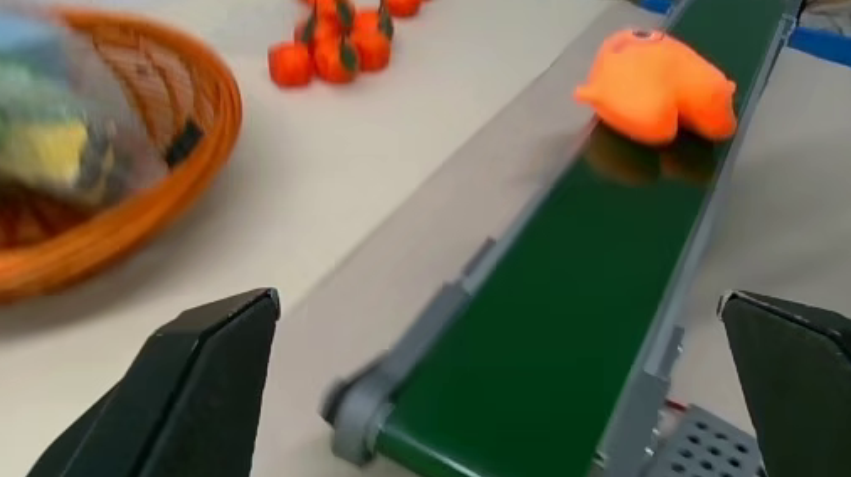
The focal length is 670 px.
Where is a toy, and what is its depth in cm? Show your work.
Location: (650, 84)
Endpoints: (595, 56), (733, 134)
Span in the image = √((733 - 595)² + (134 - 56)²) = 159 px
True span ≈ 9.6 cm
Distance from the camera = focal length · true span / span in the image = 670 · 9.6 / 159 = 40.5 cm
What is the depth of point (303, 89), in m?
0.56
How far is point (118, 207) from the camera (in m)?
0.35
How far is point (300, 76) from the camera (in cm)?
55.4
